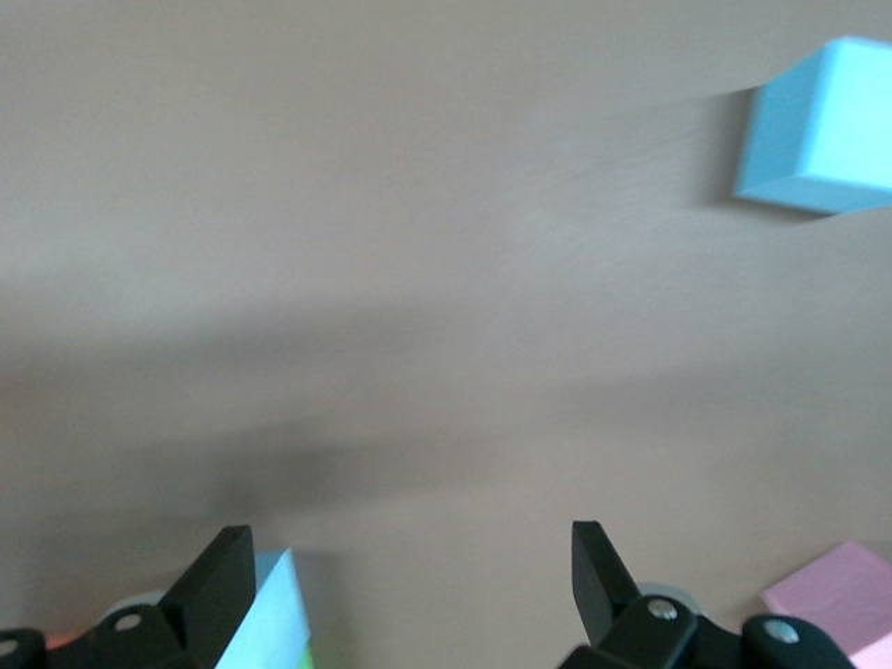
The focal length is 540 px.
If the photo were rotated 90 degrees clockwise, which would be further left: the light blue block at x=818, y=135 or the pink block at x=841, y=593?
Answer:
the pink block
Starting a slow downward pan at the top of the picture, which would a viewer see before the other: the light blue block at x=818, y=135 or the pink block at x=841, y=593?
Answer:
the light blue block
Would you disagree or agree with calling it a mistake to say the pink block at x=841, y=593 is right of the gripper from the camera's view?
Answer:
disagree
Pushing the pink block at x=841, y=593 rightward: does that bring it nearer the image centre?
Answer:
no
